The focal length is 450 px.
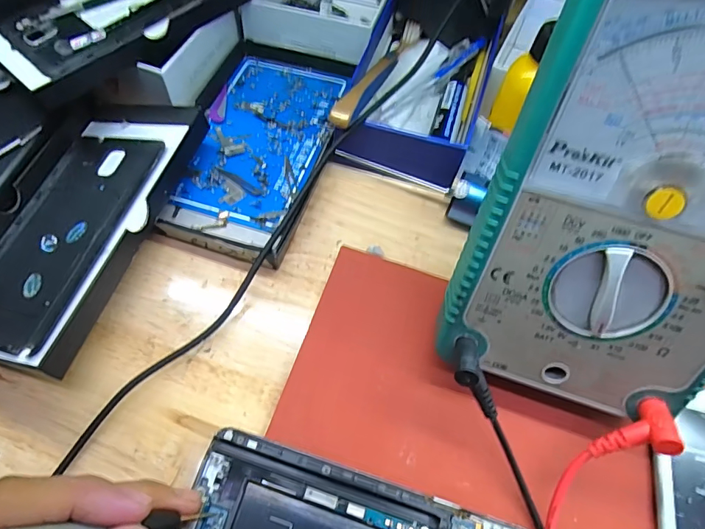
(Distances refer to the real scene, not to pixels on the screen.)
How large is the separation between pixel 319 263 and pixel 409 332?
0.067 meters

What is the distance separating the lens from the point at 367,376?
23.3cm

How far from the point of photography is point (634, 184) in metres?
0.171

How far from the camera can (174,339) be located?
24.2 centimetres

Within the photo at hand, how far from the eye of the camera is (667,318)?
187 millimetres

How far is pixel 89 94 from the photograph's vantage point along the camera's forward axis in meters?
0.292

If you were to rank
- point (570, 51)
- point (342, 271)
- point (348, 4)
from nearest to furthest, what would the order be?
point (570, 51) < point (342, 271) < point (348, 4)

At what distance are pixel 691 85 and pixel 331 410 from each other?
186 mm

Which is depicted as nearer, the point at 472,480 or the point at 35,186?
the point at 472,480

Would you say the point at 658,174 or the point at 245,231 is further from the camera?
the point at 245,231

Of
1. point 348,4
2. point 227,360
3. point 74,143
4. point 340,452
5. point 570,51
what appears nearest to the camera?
point 570,51

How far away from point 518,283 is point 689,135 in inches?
2.90

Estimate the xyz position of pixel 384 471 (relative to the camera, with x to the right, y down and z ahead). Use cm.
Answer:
(1.4, 9.5, 21.0)

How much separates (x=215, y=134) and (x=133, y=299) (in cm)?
12.7

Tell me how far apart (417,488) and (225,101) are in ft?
0.910

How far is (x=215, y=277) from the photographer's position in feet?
0.861

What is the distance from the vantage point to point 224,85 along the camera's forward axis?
0.334m

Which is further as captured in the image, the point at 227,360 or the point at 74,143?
the point at 74,143

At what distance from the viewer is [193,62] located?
30.7 centimetres

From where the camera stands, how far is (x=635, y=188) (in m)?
0.172

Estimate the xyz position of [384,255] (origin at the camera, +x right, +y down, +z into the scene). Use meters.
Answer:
(0.018, -0.006, 0.277)

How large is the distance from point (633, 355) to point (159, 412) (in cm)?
21.6

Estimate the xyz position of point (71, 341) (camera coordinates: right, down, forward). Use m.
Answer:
(-0.135, 0.037, 0.206)
